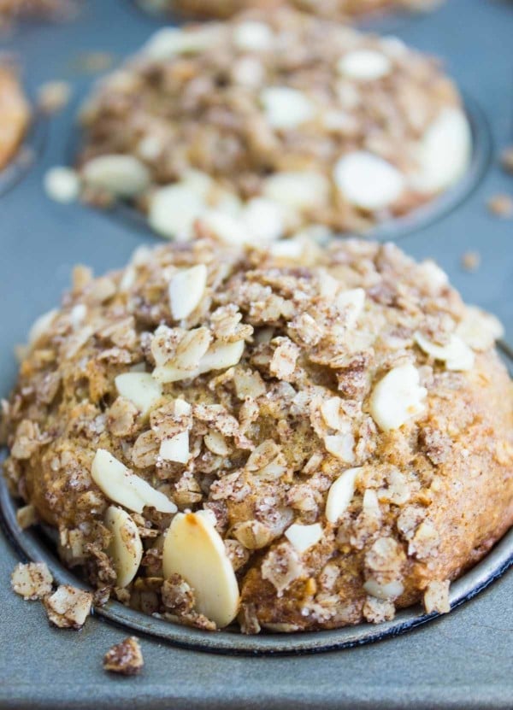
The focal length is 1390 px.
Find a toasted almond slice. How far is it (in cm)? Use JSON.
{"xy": [202, 566], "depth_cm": 17.5}
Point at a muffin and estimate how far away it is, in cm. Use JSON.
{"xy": [274, 129], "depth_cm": 26.3}
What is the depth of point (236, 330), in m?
0.186
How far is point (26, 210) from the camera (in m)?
0.262
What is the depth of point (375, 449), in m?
0.182
